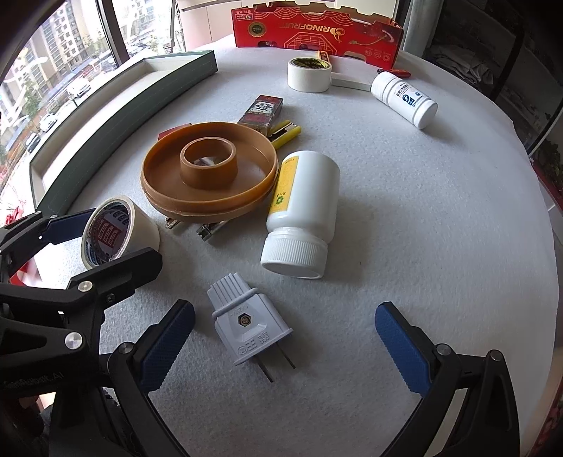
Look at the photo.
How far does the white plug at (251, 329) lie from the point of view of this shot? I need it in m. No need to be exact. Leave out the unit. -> 0.09
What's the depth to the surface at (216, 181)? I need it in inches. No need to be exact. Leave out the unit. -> 4
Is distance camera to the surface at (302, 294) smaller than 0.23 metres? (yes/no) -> Yes
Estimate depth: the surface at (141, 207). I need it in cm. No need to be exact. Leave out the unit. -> 14
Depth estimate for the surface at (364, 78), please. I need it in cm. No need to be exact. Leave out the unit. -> 22
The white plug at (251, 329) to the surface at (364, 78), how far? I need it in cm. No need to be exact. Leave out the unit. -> 32
